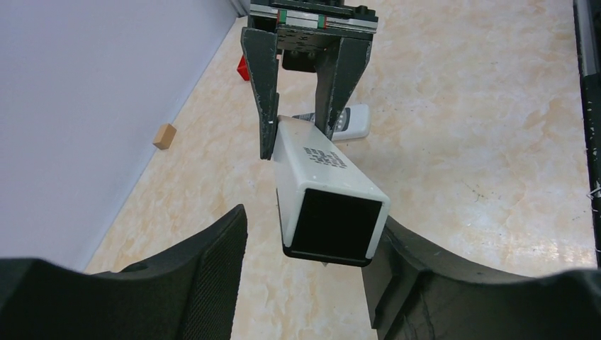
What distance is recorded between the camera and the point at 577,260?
0.264 meters

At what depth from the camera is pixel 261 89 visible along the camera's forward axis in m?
0.187

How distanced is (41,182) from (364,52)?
0.595 meters

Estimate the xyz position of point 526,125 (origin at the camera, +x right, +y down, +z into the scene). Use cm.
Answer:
(25.1, -5.1, 34.5)

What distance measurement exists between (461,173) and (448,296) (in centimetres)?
31.8

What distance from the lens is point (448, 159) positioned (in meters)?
0.364

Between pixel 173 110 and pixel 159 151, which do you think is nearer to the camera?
pixel 159 151

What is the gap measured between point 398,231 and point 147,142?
68.2 centimetres

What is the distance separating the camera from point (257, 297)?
0.375 meters

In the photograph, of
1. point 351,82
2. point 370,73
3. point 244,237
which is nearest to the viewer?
point 244,237

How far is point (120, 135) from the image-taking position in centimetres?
62.5

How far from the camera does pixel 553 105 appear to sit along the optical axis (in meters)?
0.343

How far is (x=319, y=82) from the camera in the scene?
215 mm

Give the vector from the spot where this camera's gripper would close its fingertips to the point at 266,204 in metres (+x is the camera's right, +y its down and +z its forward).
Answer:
(-0.057, 0.031, 0.298)

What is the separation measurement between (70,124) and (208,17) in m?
0.440

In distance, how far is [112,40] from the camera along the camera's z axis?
0.604 metres

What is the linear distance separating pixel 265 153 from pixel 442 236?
225 mm

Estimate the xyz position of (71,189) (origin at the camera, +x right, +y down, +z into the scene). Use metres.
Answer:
(-0.428, 0.035, 0.555)

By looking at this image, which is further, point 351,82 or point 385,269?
point 351,82

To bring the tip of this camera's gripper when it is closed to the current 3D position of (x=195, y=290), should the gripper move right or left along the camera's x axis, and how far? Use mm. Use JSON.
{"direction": "left", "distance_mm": 27}

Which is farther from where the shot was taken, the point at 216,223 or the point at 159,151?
the point at 159,151

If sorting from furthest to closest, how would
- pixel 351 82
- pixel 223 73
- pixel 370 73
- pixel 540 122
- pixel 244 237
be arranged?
1. pixel 223 73
2. pixel 370 73
3. pixel 540 122
4. pixel 351 82
5. pixel 244 237

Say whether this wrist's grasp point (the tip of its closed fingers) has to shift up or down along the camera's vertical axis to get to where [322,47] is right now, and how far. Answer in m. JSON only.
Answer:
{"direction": "up", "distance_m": 0.103}

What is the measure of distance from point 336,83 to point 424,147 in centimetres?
23.4

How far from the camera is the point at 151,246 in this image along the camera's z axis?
1.658 feet

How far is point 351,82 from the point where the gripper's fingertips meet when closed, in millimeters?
93

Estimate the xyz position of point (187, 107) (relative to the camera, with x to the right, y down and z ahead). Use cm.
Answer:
(-27.1, -14.4, 70.0)
